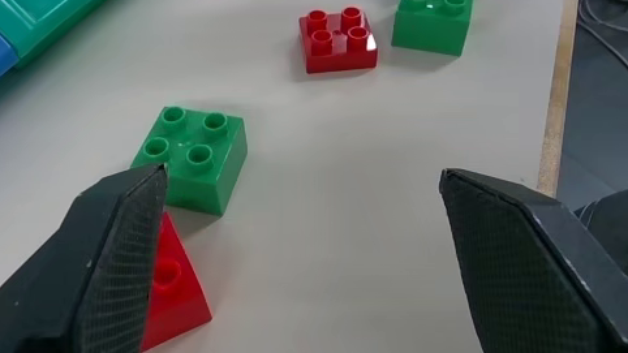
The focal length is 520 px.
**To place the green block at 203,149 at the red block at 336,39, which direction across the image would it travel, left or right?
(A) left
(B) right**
(B)

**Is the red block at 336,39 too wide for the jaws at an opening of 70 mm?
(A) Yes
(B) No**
(B)

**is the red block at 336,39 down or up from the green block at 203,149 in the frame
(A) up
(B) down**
(A)

